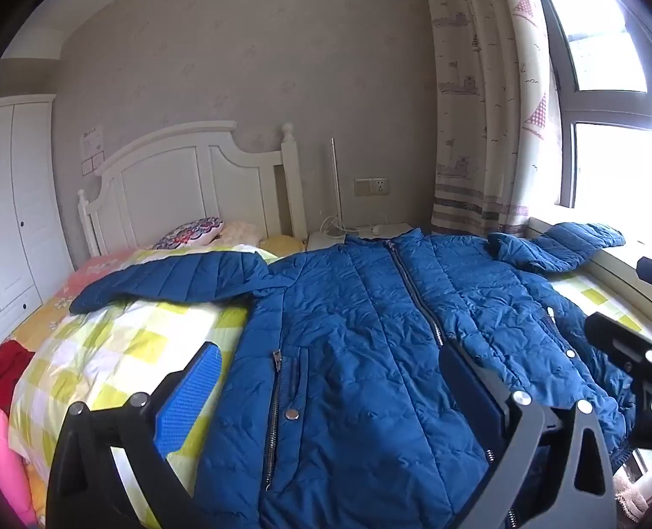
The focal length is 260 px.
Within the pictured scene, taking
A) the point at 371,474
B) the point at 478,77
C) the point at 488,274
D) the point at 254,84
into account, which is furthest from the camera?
the point at 254,84

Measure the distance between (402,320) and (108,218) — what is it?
5.699 feet

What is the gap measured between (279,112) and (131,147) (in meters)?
0.85

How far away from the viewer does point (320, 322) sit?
33.6cm

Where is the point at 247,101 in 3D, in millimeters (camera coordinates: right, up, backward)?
(-388, 809, -1083)

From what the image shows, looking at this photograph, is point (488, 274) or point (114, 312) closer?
point (114, 312)

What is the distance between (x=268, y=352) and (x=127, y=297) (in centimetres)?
29.3

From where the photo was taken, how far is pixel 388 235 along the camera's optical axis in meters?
1.18

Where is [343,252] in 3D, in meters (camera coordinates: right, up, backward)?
(0.038, 0.025, -0.556)

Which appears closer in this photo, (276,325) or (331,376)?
(331,376)

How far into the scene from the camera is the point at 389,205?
1.30 m

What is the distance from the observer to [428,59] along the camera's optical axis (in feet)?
3.22

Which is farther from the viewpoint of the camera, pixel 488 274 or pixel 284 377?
pixel 488 274

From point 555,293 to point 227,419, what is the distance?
0.49m

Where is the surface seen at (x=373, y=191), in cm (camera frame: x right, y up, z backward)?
(23.8, 36.5, -127.3)

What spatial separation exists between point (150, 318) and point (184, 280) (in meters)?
0.10

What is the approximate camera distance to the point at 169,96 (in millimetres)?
1031

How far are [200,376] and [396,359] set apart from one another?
8.62 inches

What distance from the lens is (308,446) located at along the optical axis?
0.564ft

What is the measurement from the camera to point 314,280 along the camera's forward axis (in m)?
0.47

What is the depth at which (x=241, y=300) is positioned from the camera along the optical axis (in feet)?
1.39

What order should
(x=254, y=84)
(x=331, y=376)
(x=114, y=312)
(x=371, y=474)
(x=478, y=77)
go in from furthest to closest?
(x=254, y=84)
(x=478, y=77)
(x=114, y=312)
(x=331, y=376)
(x=371, y=474)

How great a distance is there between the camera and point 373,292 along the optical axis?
0.41 m
